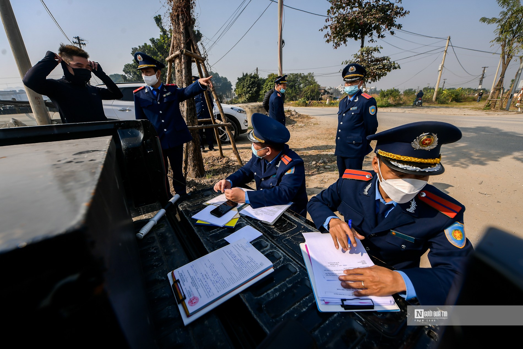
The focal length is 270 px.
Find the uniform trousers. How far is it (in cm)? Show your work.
Position in the image: (176, 168)
Endpoints: (172, 147), (179, 194)
Apparent size = √((179 − 172)² + (194 − 147)²) = 48 px
Actual size ≈ 38.7 cm
Distance = focal length × actual size / apparent size = 270 × 38.7 / 48 = 217.7 cm
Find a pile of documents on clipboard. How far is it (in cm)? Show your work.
Position in the image: (216, 278)
Endpoints: (177, 299), (262, 254)
Apparent size = √((262 − 177)² + (299 − 254)²) = 96 px
Actual size ≈ 26.7 cm
Distance = focal length × actual size / apparent size = 270 × 26.7 / 96 = 75.1 cm
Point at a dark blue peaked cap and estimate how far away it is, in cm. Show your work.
Position in the image: (416, 146)
Endpoints: (375, 151), (460, 137)
Apparent size = √((460 − 375)² + (151 − 137)²) = 86 px
Actual size ≈ 28.8 cm
Distance = focal length × actual size / apparent size = 270 × 28.8 / 86 = 90.4 cm
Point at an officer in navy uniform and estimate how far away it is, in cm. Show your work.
Position in the image: (399, 215)
Endpoints: (395, 127), (407, 299)
Apparent size = √((407 − 395)² + (299 − 127)²) = 172 px
Actual size ≈ 58.7 cm
Distance = focal length × actual size / apparent size = 270 × 58.7 / 172 = 92.1 cm
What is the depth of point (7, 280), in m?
0.29
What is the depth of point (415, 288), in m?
0.73
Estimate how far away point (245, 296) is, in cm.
70.9
